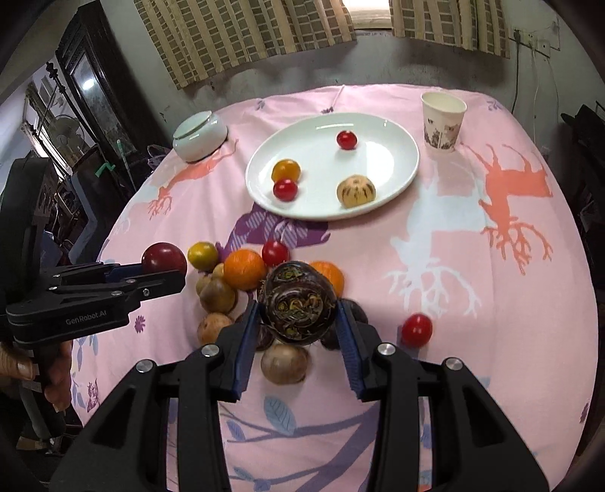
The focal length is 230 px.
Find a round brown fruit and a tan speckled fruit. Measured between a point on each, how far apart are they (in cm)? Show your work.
Round brown fruit: pixel (284, 364), depth ≈ 18.0 cm
Tan speckled fruit: pixel (356, 192), depth ≈ 24.6 cm
Difference in the image plane ≈ 17.7 cm
Depth difference = 24.6 - 18.0 = 6.6 cm
Straight-line distance = √(difference in the image plane² + depth difference²) = √(17.7² + 6.6²) = 18.9 cm
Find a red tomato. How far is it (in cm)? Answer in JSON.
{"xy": [416, 330], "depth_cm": 17.0}
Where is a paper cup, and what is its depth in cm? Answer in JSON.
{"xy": [439, 111], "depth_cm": 23.1}
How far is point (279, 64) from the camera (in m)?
0.82
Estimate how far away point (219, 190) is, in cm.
38.6
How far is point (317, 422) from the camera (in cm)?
16.7
